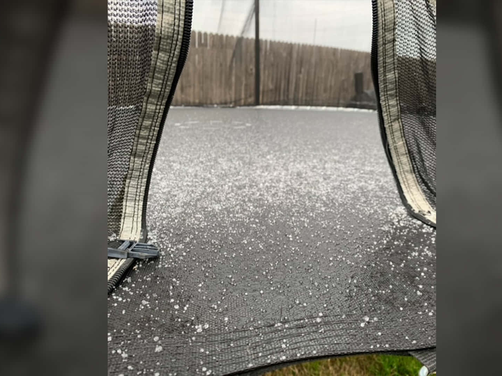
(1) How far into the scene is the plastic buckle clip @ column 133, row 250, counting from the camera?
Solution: approximately 72 centimetres
